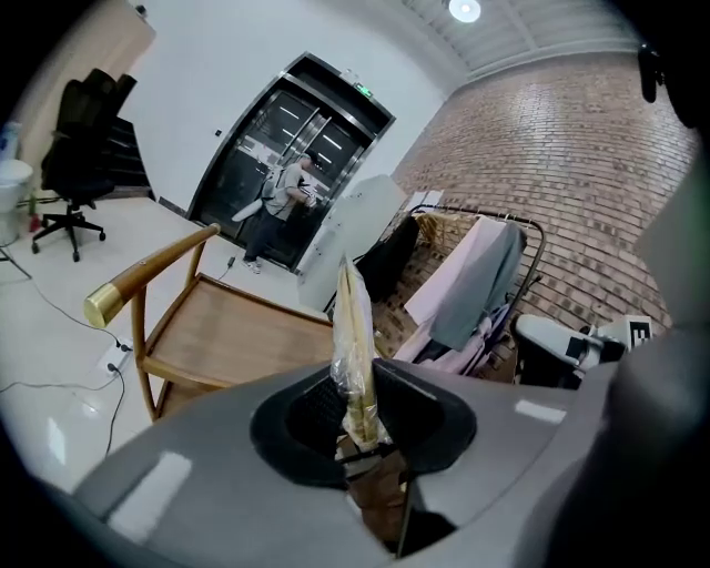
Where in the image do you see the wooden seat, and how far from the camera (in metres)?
(237, 334), 0.296 metres

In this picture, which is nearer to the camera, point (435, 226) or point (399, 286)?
point (435, 226)

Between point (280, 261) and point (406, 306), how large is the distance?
8.397 feet

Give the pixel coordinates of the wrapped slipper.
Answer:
(353, 334)

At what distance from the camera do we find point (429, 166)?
1.755m

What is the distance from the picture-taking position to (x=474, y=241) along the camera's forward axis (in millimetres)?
540

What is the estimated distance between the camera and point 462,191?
1222 millimetres

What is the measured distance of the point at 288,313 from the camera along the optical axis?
485 mm

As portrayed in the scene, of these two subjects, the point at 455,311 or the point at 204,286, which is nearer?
the point at 204,286

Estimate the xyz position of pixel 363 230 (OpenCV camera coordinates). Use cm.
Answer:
(8.7, -58.8, 188.0)

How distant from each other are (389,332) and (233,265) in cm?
188.2

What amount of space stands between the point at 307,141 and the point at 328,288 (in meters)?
2.267

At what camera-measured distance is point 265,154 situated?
193.4 centimetres

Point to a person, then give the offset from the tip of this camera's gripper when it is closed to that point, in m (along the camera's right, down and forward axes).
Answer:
[279,201], offset (-0.862, -0.943, 1.555)

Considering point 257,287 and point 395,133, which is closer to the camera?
point 257,287

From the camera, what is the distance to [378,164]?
2.462 meters

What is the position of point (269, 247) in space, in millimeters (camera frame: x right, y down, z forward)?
(-1426, -546, 2546)

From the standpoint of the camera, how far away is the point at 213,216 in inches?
79.16

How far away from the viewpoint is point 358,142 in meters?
2.323

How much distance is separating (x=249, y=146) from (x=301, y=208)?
124.1 cm
